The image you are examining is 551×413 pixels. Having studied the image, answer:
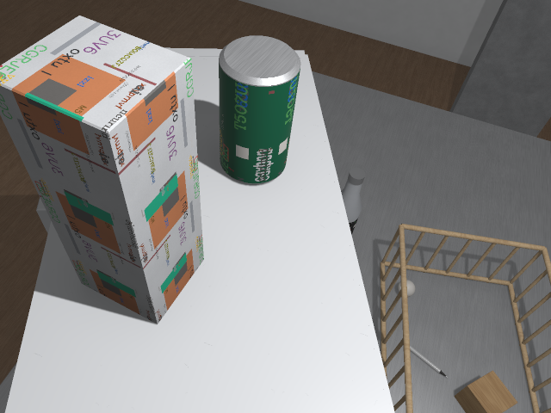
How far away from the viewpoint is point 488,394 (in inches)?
31.86

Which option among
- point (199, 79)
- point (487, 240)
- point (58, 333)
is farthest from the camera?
point (487, 240)

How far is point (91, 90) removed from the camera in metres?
0.217

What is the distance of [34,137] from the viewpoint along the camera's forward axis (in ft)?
0.770

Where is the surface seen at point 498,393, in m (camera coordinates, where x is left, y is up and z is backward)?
(-0.387, -0.325, -0.812)

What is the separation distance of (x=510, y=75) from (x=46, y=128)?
234.7 cm

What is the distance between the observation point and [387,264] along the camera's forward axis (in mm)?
1020

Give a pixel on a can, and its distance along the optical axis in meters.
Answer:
[256, 107], 0.372 meters

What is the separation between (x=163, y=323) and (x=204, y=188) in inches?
5.46

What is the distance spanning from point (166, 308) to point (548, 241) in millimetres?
1052

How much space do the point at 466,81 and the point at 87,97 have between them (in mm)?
2397

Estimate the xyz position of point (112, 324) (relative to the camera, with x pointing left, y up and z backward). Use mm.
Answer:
(122, -89, -351)

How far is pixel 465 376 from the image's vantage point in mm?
890

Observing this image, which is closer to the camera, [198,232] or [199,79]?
[198,232]

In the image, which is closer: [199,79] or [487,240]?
[199,79]

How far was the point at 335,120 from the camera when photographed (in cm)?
131.6

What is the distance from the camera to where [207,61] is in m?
0.566

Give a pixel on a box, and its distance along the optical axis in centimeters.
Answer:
(111, 157), 21.5 centimeters

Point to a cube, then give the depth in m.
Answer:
(485,396), 0.807 m

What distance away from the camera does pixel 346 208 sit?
92.2 cm
